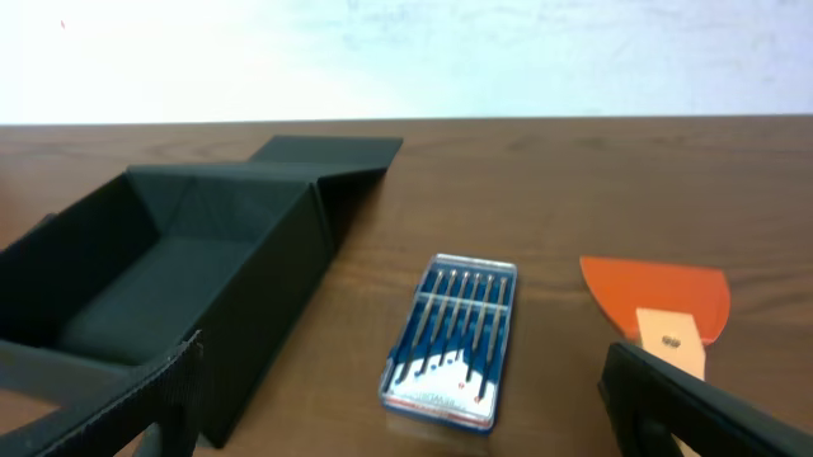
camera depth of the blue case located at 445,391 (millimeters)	259
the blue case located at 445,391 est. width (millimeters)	74
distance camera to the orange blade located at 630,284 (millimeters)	301
